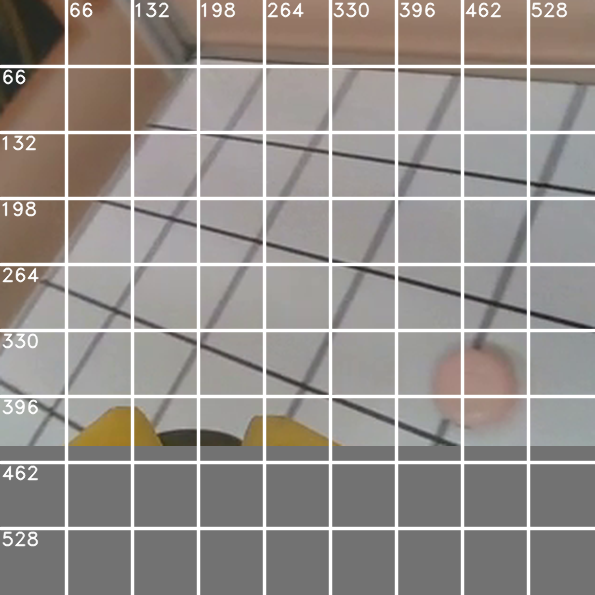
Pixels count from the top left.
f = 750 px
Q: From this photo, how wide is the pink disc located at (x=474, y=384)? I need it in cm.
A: 5.2
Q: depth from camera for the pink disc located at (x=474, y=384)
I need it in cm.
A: 45.6
